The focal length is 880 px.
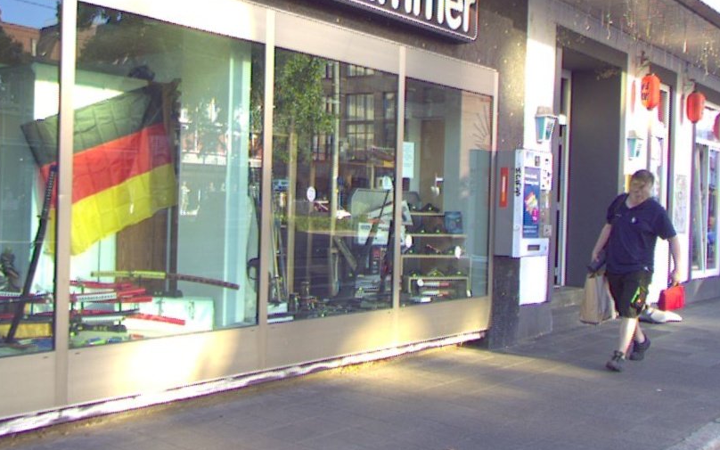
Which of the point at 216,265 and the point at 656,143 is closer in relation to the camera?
the point at 216,265

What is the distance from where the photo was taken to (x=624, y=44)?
1182 centimetres

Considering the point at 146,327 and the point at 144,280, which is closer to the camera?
the point at 146,327

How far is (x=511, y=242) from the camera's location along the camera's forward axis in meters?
9.13

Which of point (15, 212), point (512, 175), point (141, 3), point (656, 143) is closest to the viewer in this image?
point (141, 3)

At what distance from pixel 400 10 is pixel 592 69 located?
19.7 ft

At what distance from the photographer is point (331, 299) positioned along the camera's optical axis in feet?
25.1

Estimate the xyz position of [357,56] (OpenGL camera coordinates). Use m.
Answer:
(-0.03, 1.26, -6.96)

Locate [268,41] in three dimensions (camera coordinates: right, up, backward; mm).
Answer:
(-631, 1224, -6108)

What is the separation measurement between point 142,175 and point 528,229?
4215 mm

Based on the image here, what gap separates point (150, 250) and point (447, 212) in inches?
153

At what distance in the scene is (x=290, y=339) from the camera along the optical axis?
21.3 feet

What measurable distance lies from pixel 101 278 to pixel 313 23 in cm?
237

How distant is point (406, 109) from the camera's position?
9419 mm

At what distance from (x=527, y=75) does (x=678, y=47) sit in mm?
5329

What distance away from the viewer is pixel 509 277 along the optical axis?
936 centimetres

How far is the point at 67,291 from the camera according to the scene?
17.3 feet

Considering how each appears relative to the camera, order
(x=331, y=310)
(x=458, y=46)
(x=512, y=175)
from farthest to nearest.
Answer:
(x=512, y=175)
(x=458, y=46)
(x=331, y=310)

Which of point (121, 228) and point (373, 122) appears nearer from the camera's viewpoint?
point (121, 228)

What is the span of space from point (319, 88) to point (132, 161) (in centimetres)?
383

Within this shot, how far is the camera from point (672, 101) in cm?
1397

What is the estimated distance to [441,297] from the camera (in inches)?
325

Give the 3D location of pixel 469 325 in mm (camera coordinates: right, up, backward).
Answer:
(1001, -912, -8725)
